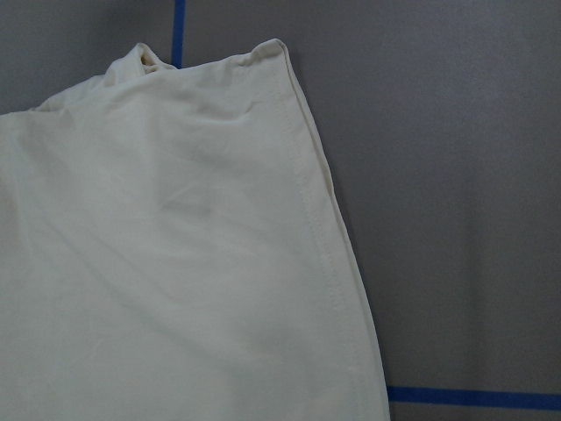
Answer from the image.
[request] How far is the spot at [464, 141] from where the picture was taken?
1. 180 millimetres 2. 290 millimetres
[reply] 2
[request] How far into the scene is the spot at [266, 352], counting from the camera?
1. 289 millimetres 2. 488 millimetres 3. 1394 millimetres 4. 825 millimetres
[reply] 1
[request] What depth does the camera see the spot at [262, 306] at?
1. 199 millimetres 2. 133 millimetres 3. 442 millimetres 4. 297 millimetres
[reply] 4
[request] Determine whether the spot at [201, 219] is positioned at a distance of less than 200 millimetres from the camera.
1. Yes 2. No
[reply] 2
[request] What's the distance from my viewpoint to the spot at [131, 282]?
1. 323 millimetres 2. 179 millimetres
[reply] 1
